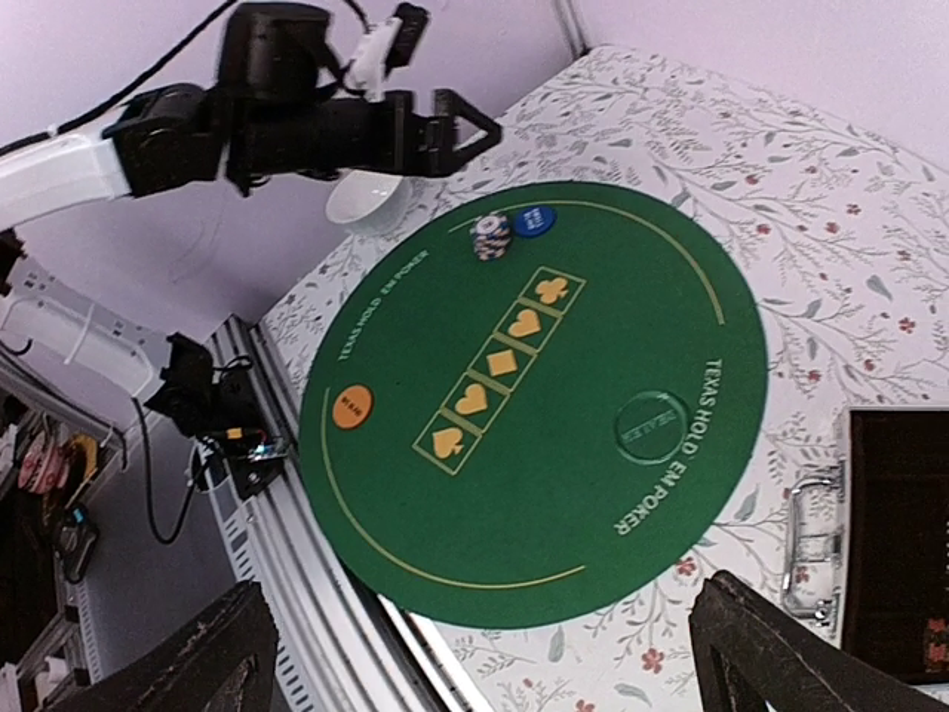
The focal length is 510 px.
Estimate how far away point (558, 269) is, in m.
0.509
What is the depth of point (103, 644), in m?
0.496
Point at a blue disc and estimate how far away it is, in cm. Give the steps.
Pixel: (539, 218)
Opposite edges: (515, 221), (555, 221)
Apparent span = 555 − 515 = 40 px
Actual span ≈ 4.6 cm
Distance from the camera = focal length × actual span / apparent span = 510 × 4.6 / 40 = 58.6 cm
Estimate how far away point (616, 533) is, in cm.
35.8
